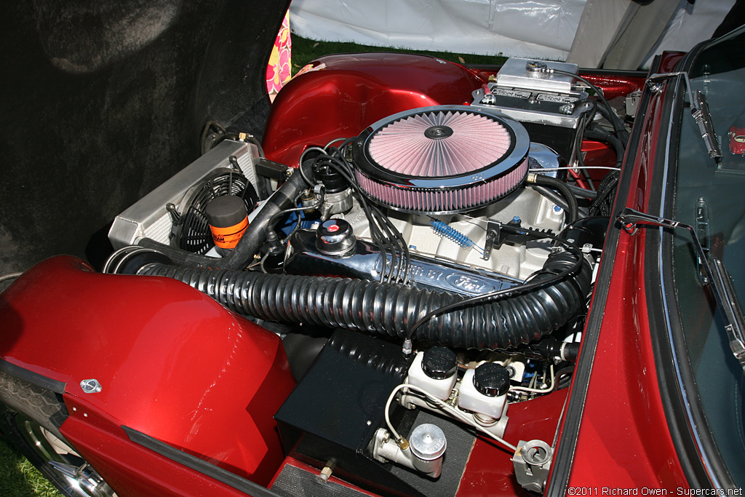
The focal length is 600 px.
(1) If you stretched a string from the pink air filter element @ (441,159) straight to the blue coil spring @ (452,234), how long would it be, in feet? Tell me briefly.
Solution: Around 0.5 feet, point to point.
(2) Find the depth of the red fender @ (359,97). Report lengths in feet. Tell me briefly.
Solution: That's 5.7 feet.
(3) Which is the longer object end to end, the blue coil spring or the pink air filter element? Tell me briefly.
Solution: Looks like the pink air filter element.
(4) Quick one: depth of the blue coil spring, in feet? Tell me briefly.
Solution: It's roughly 4.1 feet from the lens.
